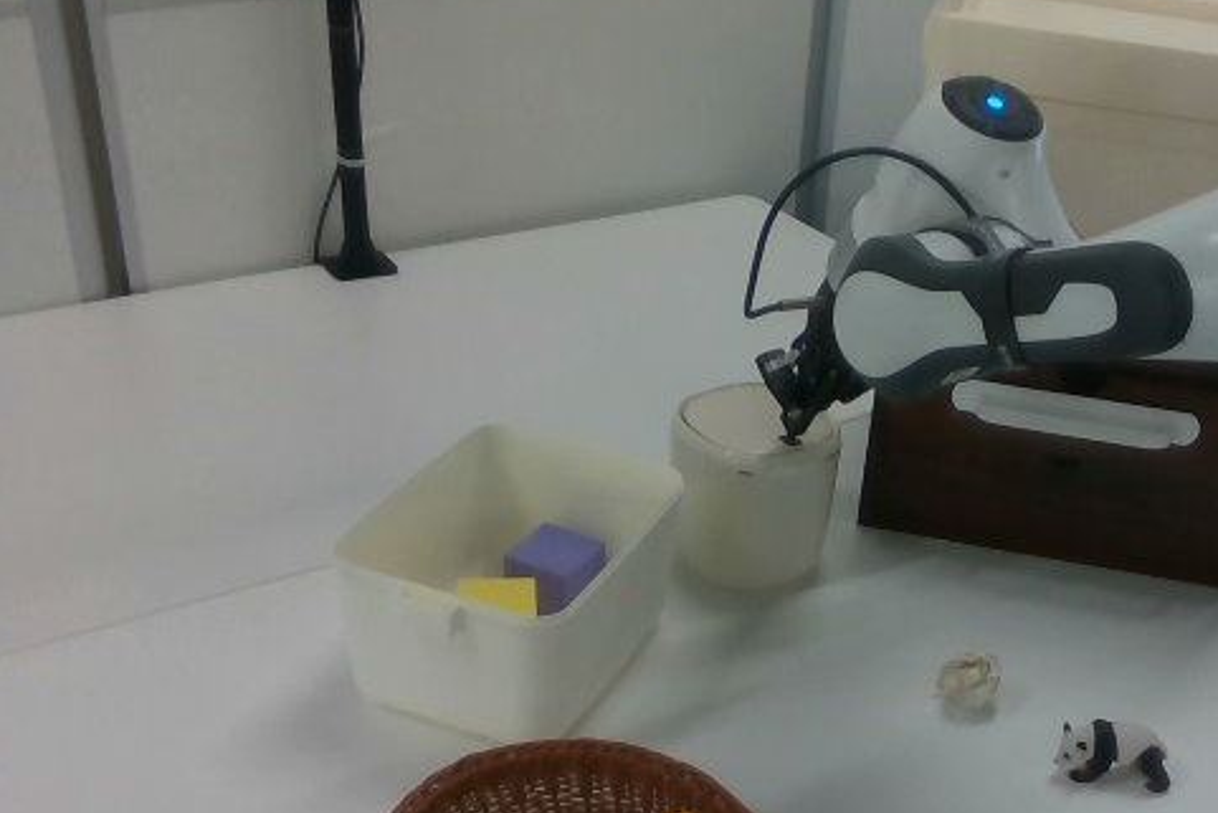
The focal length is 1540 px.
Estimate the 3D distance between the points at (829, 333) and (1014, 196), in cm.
20.3
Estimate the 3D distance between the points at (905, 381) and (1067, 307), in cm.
13.6
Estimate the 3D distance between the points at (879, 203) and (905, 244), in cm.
10.4
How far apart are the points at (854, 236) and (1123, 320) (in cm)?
29.3
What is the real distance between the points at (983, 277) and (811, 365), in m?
0.306
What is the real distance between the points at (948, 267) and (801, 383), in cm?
33.1
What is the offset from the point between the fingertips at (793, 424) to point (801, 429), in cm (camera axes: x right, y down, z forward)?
0.6, 0.5, -0.8
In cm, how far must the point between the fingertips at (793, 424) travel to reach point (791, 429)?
1.2
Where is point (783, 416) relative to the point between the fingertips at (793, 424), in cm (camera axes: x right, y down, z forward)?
-0.8, -0.5, -1.4
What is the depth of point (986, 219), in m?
0.988
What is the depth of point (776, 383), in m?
1.163
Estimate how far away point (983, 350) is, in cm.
88.7
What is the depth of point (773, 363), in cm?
116.3
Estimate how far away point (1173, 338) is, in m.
0.811
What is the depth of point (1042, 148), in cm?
97.5
